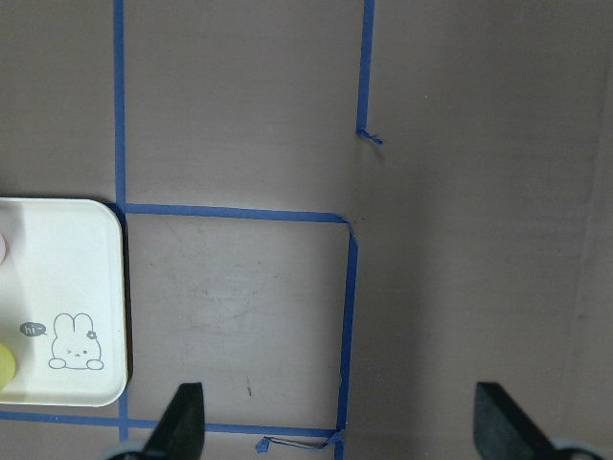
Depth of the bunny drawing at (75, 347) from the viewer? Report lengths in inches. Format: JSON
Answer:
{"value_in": 18.7}
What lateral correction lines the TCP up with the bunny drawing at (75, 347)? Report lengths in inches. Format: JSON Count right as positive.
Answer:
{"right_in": -10.5}
